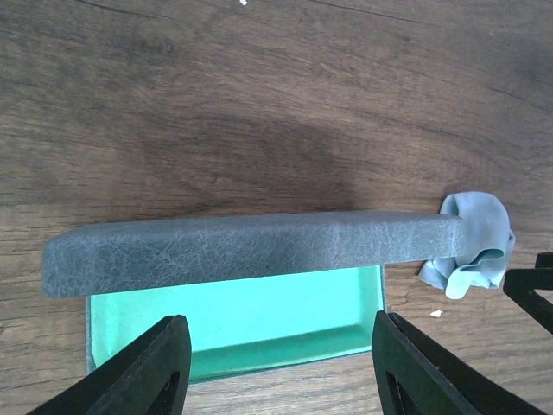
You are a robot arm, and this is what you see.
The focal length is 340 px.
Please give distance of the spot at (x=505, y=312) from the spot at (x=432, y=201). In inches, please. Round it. 4
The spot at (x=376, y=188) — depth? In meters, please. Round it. 0.23
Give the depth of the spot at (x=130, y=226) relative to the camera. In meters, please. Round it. 0.13
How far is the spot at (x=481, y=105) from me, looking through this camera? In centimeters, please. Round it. 26
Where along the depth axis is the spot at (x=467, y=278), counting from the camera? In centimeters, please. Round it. 22
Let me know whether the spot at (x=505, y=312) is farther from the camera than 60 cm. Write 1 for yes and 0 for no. 0
